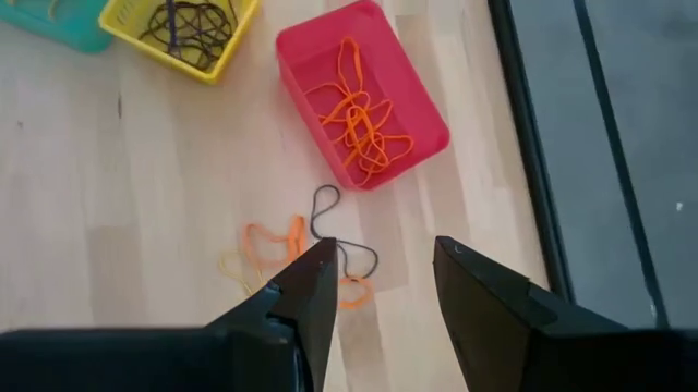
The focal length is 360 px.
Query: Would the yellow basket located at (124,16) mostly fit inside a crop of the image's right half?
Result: No.
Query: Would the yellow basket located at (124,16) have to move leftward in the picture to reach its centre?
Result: No.
